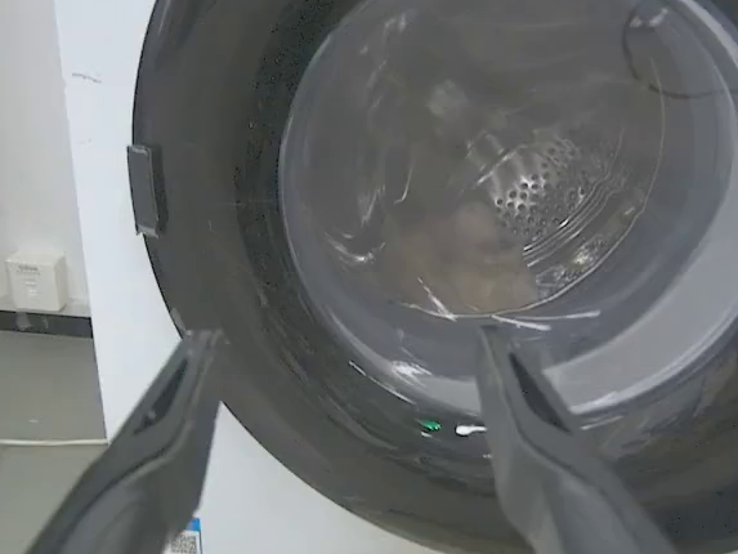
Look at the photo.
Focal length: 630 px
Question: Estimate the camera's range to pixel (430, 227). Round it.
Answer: 50 cm

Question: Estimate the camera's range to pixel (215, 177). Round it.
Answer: 44 cm

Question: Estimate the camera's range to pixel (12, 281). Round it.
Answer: 112 cm

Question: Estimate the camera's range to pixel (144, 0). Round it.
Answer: 41 cm

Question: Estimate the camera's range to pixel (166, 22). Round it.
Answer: 39 cm

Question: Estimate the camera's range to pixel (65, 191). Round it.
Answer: 106 cm

